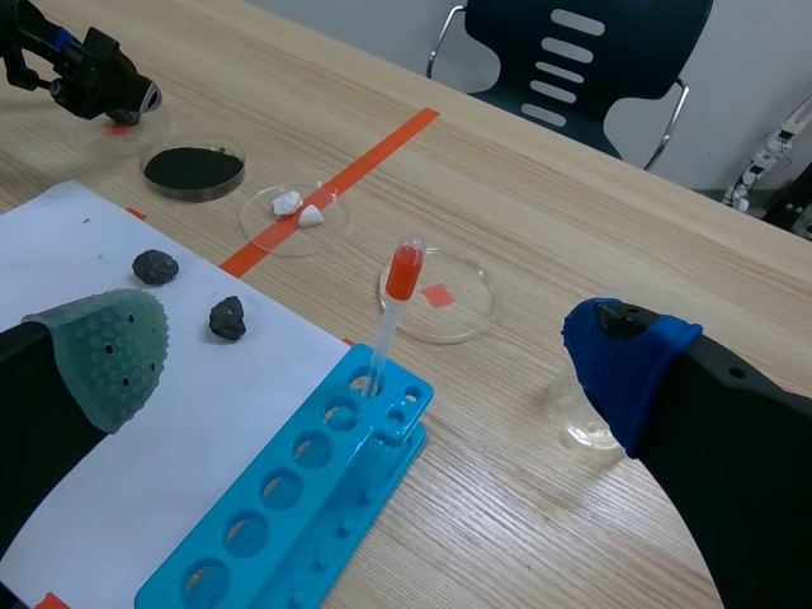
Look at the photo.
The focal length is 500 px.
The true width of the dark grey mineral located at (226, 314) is 2.1 centimetres.
